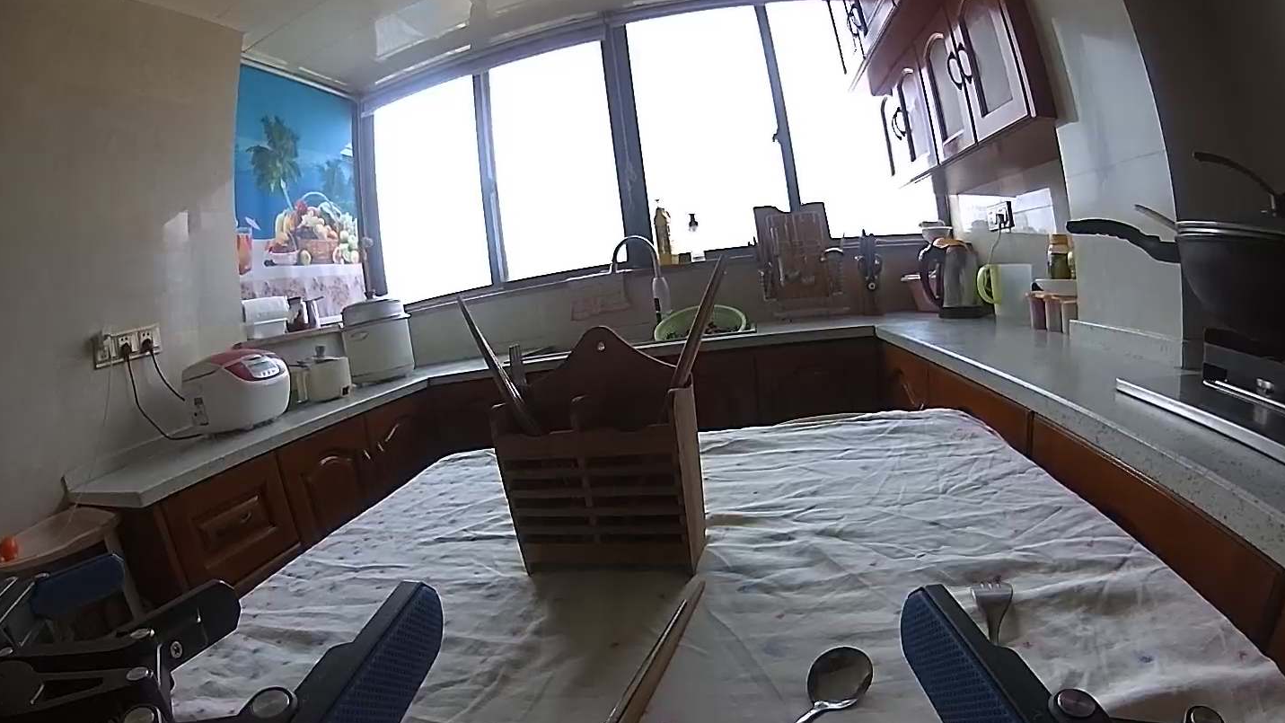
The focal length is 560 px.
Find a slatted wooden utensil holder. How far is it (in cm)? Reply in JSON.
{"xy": [606, 479], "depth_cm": 40.0}
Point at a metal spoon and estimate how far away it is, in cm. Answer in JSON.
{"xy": [840, 677], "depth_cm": 24.9}
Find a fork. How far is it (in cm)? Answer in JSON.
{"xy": [994, 603], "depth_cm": 27.7}
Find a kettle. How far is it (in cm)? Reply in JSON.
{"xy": [947, 275], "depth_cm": 146.7}
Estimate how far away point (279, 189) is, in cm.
172.2
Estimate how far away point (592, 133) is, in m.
2.187
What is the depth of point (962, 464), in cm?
52.2
